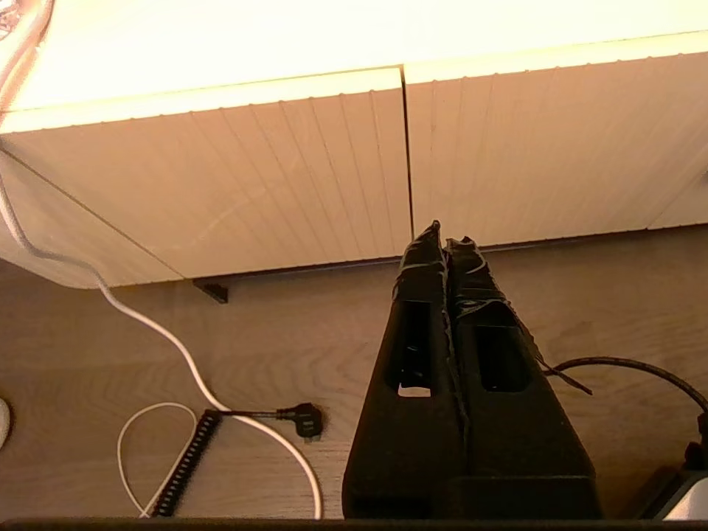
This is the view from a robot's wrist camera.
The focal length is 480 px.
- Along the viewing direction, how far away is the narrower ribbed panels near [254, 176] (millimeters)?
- Roughly 429 millimeters.
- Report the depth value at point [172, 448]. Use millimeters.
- Roughly 719 millimeters.
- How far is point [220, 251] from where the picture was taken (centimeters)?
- Roughly 57.5 centimeters.
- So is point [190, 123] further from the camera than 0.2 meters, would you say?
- Yes.
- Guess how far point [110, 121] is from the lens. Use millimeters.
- Roughly 357 millimeters.
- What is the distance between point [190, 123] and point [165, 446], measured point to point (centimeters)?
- Roughly 53.2 centimeters.
